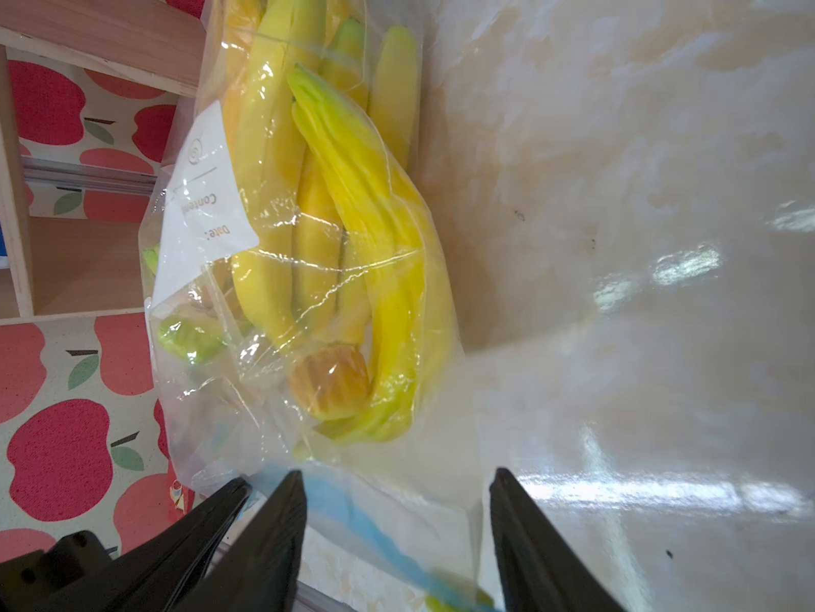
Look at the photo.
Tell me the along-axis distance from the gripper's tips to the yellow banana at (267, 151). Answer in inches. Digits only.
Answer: 3.6
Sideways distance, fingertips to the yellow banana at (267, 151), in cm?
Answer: left by 5.5
